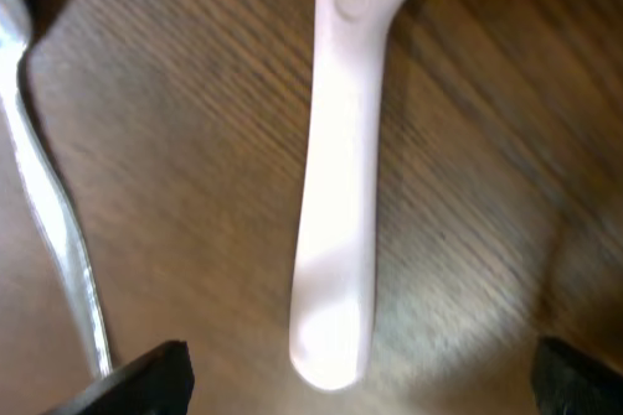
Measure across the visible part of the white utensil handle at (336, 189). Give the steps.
True size ≈ 1.5 cm
Endpoints: (304, 187), (375, 193)
Apparent size = √((375 − 304)² + (193 − 187)²) = 71 px
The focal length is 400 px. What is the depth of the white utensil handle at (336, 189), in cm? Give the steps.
Distance = focal length × true size ÷ apparent size = 400 × 1.5 ÷ 71 = 8.5 cm
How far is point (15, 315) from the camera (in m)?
0.124
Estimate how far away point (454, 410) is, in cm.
12.1
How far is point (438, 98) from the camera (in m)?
0.074
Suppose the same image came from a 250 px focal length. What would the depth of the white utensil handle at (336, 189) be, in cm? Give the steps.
Distance = focal length × true size ÷ apparent size = 250 × 1.5 ÷ 71 = 5.3 cm
